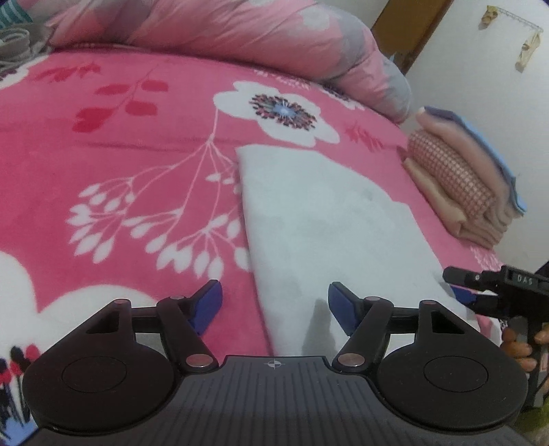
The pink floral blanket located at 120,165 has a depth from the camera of 7.6 in.
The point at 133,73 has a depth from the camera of 12.6 in.
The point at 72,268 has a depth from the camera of 4.8 in.
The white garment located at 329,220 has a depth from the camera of 9.2 in.
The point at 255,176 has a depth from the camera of 9.1 in.
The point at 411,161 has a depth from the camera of 21.0 in.
